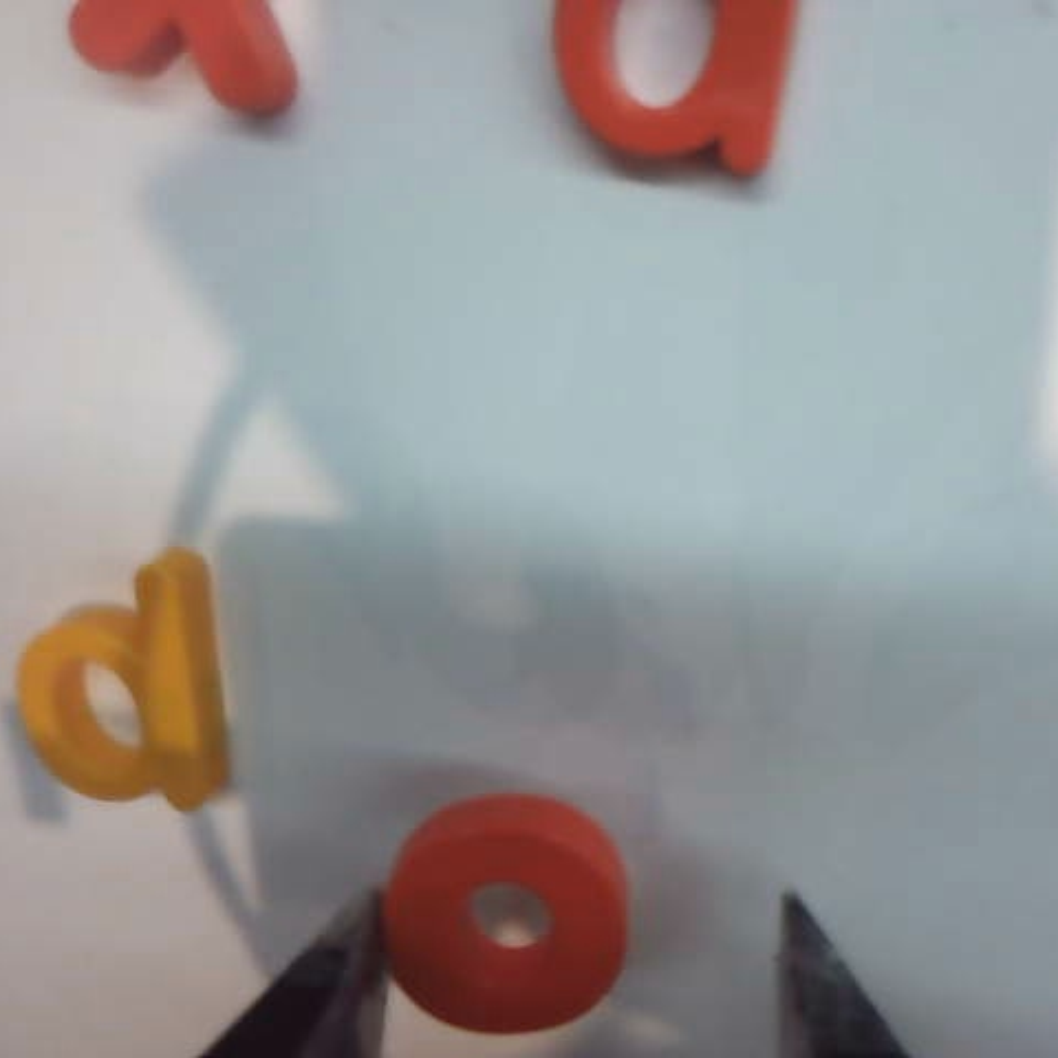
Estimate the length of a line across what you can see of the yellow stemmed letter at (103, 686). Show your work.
Physical size ≈ 2.5 cm
Opposite edges: (15, 696), (219, 674)
Size in pixels = sqrt((219 - 15)^2 + (696 - 674)^2) = 205 px
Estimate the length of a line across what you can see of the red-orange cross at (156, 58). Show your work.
Physical size ≈ 2.0 cm
Opposite edges: (82, 58), (292, 58)
Size in pixels = 292 - 82 = 210 px
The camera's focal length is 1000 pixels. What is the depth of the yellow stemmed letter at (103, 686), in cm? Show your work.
Depth = focal length * physical size / size in pixels = 1000 * 2.5 / 205 = 12.2 cm
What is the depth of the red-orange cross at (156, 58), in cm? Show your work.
Depth = focal length * physical size / size in pixels = 1000 * 2.0 / 210 = 9.5 cm
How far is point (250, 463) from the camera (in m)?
0.11
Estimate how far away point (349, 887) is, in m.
0.13
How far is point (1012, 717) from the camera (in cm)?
10.9
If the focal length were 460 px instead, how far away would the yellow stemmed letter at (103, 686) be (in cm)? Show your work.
Depth = focal length * physical size / size in pixels = 460 * 2.5 / 205 = 5.6 cm
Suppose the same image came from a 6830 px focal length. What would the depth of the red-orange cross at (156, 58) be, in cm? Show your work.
Depth = focal length * physical size / size in pixels = 6830 * 2.0 / 210 = 65.0 cm
